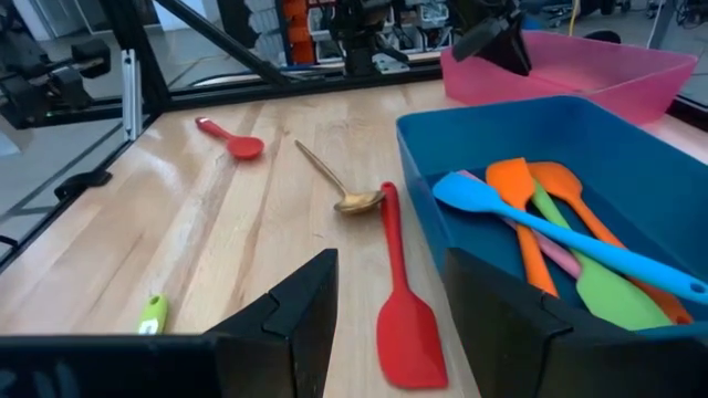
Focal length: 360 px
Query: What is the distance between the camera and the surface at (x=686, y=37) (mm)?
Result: 2562 mm
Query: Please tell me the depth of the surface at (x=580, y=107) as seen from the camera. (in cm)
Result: 34.3 cm
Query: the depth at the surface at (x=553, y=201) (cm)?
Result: 32.1 cm
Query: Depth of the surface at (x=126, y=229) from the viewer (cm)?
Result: 35.7 cm
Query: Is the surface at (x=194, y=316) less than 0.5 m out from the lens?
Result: Yes
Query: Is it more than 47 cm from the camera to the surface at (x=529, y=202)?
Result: No
